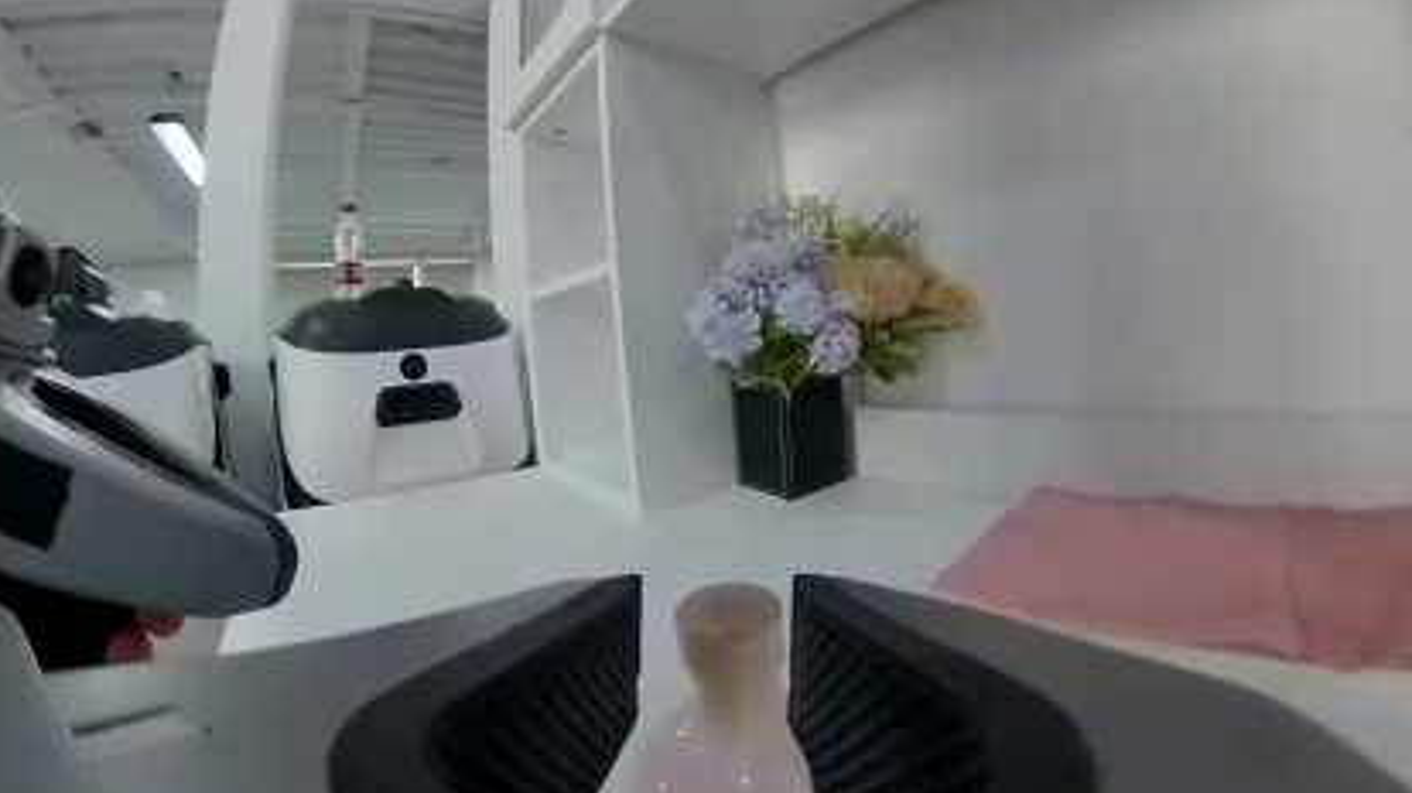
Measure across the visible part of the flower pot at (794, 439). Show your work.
Actual span ~ 11.9 cm
Edges: (736, 443), (848, 436)
Span in pixels = sqrt((848 - 736)**2 + (443 - 436)**2) = 112 px
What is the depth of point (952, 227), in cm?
47.7
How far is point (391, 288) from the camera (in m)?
0.952
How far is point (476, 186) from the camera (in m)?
4.025
